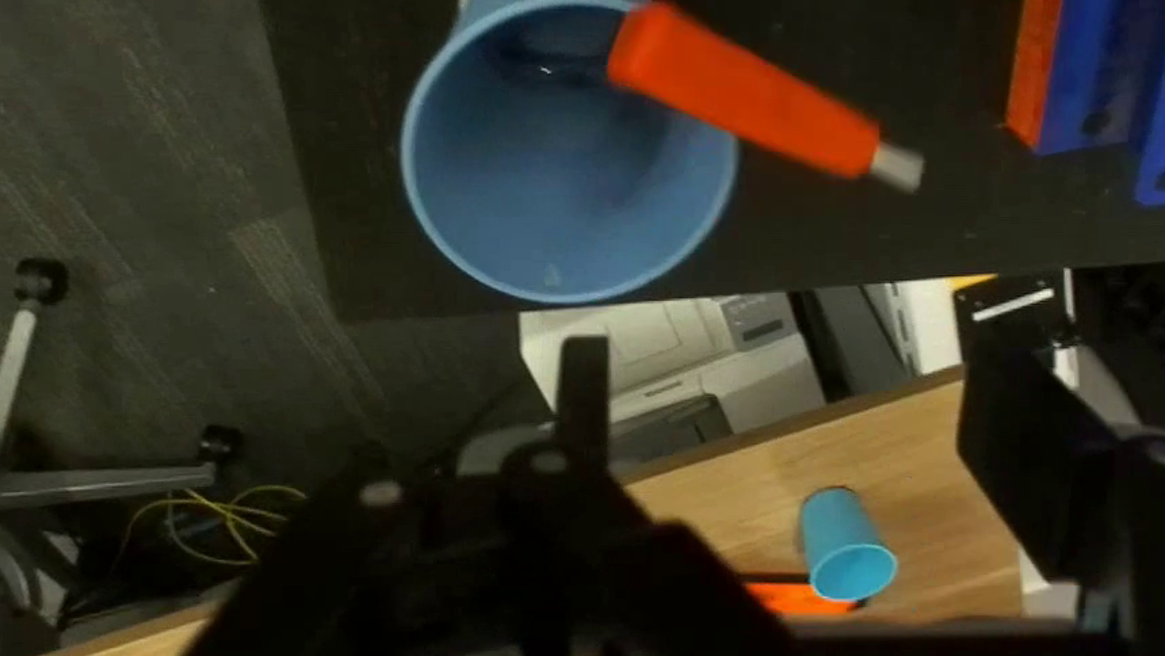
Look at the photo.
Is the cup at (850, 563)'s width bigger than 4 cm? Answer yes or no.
yes
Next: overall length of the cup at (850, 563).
10.9 cm
